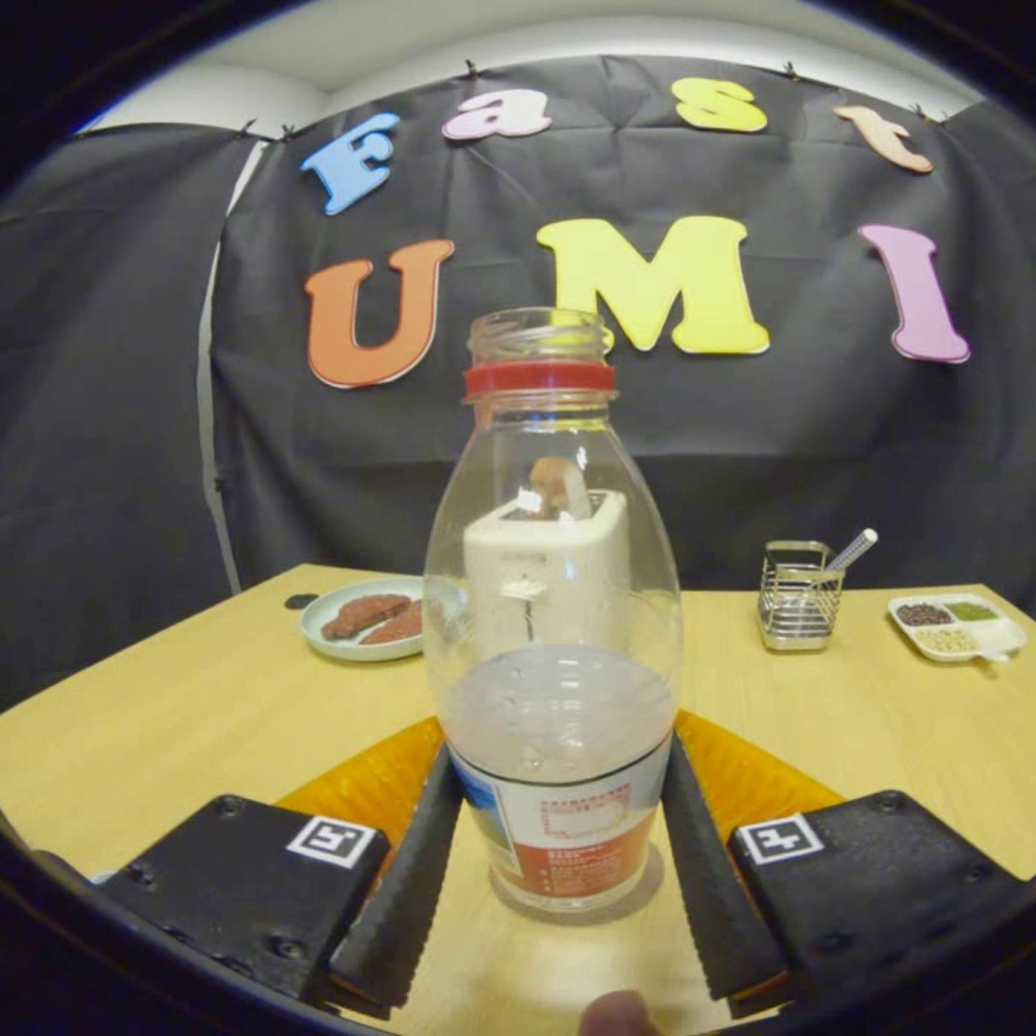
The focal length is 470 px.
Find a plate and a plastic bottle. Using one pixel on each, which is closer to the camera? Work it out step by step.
Plate: at (406, 584), depth ~ 61.8 cm
Plastic bottle: at (553, 623), depth ~ 9.6 cm
Comparison: 9.6 < 61.8
Answer: plastic bottle
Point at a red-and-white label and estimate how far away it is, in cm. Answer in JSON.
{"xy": [566, 829], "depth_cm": 10.2}
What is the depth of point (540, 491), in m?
0.10
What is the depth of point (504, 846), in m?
0.11
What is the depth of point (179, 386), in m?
0.76
